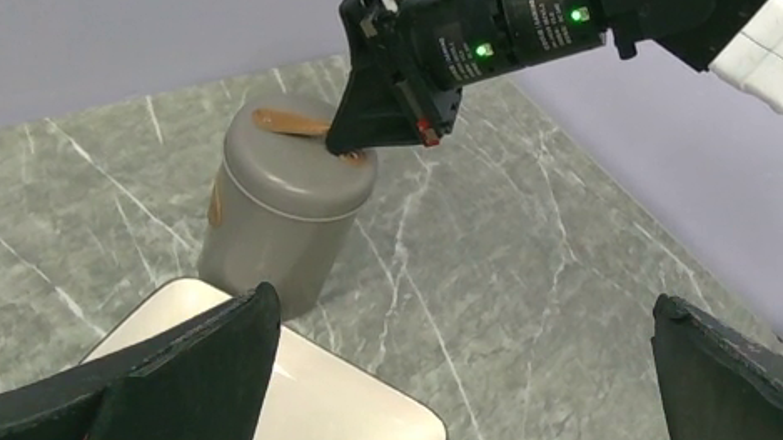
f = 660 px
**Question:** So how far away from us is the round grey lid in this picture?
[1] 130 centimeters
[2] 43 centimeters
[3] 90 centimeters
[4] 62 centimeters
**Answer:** [2]

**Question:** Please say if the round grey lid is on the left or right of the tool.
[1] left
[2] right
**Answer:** [1]

